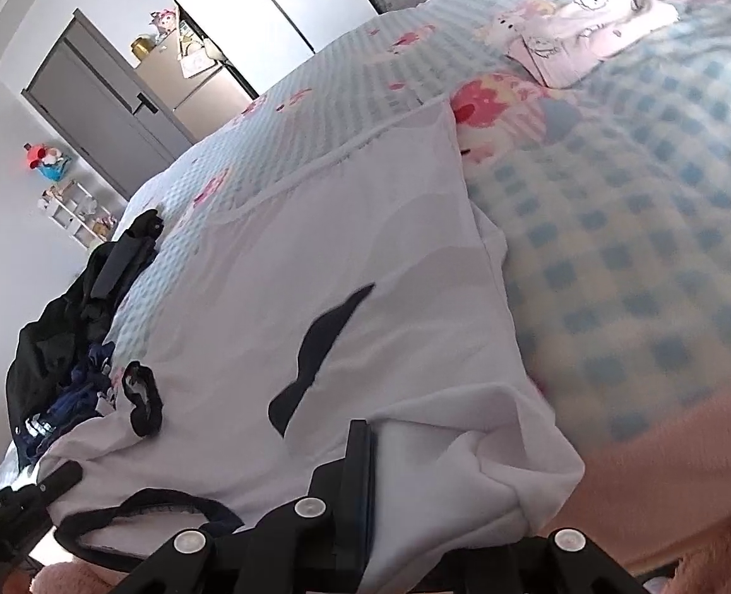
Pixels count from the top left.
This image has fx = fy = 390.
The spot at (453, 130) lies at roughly 0.34 metres from the camera.
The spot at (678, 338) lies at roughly 0.12 metres from the camera.
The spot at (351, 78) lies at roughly 0.74 metres from the camera.
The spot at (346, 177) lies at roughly 0.39 metres from the camera.
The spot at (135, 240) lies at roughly 0.66 metres from the camera.
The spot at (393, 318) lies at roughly 0.19 metres from the camera.
